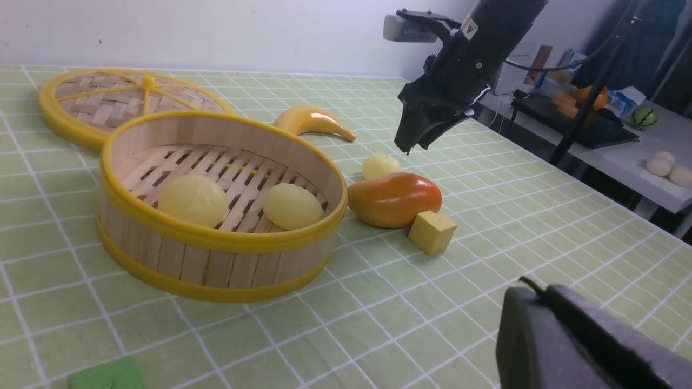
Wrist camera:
Between the spot at [543, 270] and the spot at [77, 139], the one lying at greater depth is the spot at [543, 270].
The spot at [217, 138] lies at a distance from the spot at [287, 242] of about twenty-one centimetres.
The spot at [257, 213] and the spot at [77, 139] are twenty-two centimetres apart.
The depth of the spot at [217, 138] is fifty-four centimetres.
Measured from the camera, the spot at [349, 274] is forty-seven centimetres away.
In this photo, of the spot at [287, 242] and the spot at [267, 195], the one closer to the camera is the spot at [287, 242].
Along the camera's viewing axis, the spot at [257, 213] is forty-seven centimetres out.
